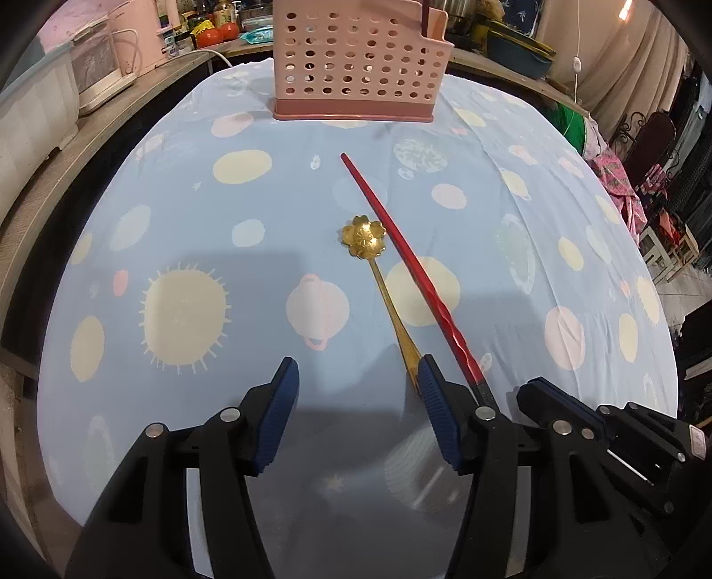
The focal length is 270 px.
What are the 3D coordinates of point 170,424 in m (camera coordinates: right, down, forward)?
(-0.100, 0.072, 0.108)

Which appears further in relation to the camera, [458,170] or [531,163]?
[531,163]

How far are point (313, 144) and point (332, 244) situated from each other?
0.385 feet

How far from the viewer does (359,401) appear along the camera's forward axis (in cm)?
12.7

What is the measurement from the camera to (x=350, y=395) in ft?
0.420

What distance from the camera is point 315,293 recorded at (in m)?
0.153

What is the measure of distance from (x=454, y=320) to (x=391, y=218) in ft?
0.267

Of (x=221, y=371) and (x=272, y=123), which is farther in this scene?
(x=272, y=123)

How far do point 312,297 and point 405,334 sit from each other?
0.055 meters

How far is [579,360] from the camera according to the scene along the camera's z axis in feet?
0.470

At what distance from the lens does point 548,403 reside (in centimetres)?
10.3

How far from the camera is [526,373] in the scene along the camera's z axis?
0.138 m

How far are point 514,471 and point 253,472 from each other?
2.79 inches

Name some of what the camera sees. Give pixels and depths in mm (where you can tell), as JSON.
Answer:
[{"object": "gold flower-bowl spoon", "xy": [363, 235], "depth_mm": 162}, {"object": "blue patterned tablecloth", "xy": [177, 222], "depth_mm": 169}, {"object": "pink perforated utensil holder", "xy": [356, 58], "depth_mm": 192}, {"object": "red chopstick", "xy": [400, 249], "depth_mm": 172}, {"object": "wooden counter", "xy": [133, 103]}]

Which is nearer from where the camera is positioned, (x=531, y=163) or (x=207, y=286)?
(x=207, y=286)

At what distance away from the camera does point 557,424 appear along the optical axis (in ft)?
0.200

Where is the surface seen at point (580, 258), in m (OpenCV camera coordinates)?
(0.205, -0.028, 0.188)

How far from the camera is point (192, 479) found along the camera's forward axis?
0.095 metres
